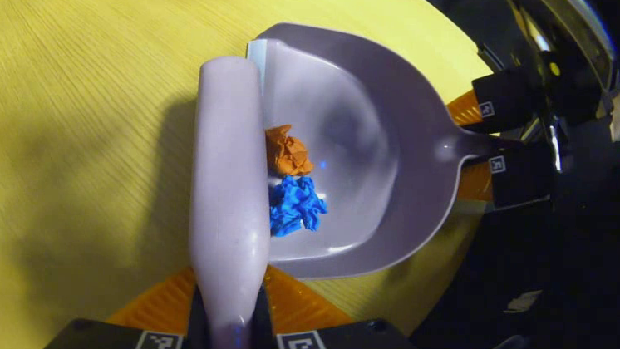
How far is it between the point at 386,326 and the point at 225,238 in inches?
3.04

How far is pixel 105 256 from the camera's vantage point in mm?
143

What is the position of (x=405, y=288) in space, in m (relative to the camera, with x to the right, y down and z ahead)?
(0.103, 0.128, 0.233)

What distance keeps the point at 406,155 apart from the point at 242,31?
206 millimetres

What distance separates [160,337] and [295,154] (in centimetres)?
14.4

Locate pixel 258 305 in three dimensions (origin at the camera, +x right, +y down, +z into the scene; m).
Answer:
(-0.017, 0.064, 0.101)

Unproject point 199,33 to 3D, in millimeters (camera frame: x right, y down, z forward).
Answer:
(-98, -155, 206)

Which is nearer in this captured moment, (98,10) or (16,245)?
(16,245)

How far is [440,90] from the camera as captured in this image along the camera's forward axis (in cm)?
29.3

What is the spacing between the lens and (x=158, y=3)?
196 mm

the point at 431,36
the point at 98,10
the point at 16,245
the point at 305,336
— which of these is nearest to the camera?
the point at 305,336

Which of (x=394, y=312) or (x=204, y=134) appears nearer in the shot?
(x=204, y=134)

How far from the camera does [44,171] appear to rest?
131mm

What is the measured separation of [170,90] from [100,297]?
0.662ft

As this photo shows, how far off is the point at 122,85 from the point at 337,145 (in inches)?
7.60

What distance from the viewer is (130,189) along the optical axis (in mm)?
159

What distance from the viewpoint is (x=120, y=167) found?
0.521ft

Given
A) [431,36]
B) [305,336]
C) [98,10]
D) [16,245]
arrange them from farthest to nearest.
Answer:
[431,36] → [98,10] → [16,245] → [305,336]

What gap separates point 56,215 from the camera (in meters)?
0.131

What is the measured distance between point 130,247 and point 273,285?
11.3cm

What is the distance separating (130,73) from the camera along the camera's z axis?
0.176 meters

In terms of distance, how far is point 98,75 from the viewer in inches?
6.45

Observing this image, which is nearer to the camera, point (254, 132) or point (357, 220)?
point (254, 132)
